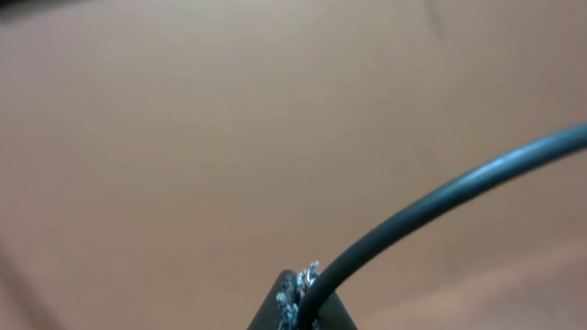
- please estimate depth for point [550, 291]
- roughly 61.2 centimetres
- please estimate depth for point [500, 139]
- roughly 63.2 centimetres
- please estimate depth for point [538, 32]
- roughly 57.4 centimetres
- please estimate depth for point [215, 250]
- roughly 67.5 centimetres
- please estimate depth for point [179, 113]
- roughly 59.1 centimetres
